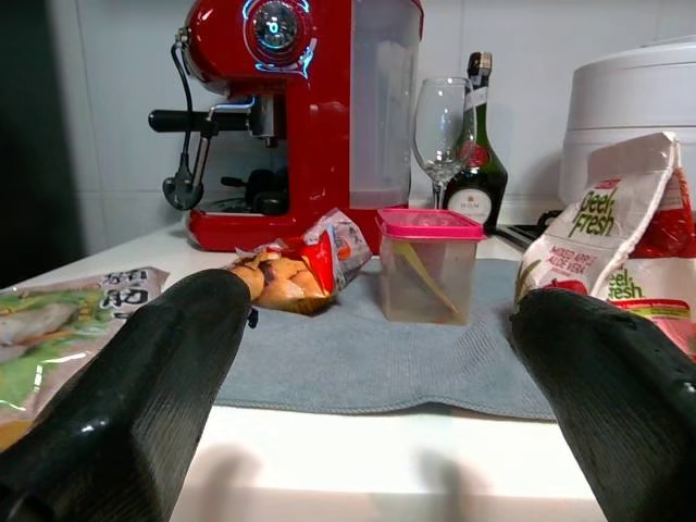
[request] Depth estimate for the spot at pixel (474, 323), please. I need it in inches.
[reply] Estimated at 11.1 inches.
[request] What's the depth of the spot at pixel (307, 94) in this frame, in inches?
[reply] 18.1 inches or so.
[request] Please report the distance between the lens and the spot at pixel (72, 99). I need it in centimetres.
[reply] It's about 67.0 centimetres away.
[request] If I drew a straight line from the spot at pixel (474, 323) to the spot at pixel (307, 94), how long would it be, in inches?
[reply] Approximately 11.9 inches.
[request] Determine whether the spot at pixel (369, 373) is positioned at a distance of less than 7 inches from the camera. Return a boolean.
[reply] False
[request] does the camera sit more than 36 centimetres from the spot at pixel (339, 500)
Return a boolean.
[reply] False
